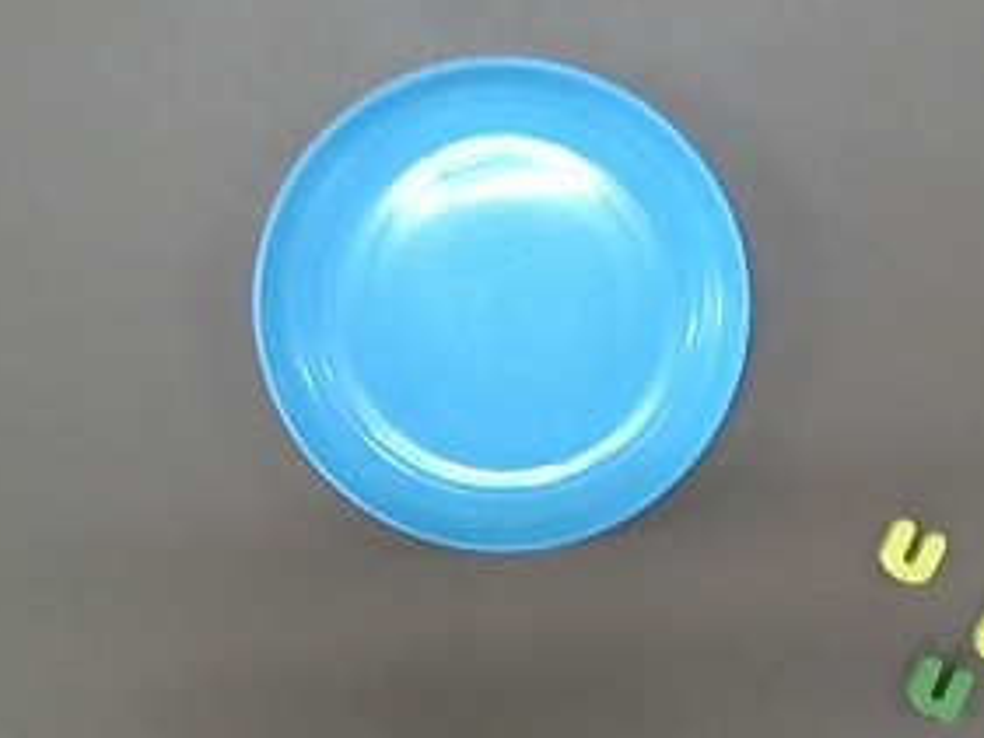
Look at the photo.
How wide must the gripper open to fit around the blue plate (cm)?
Just about 19.7 cm.
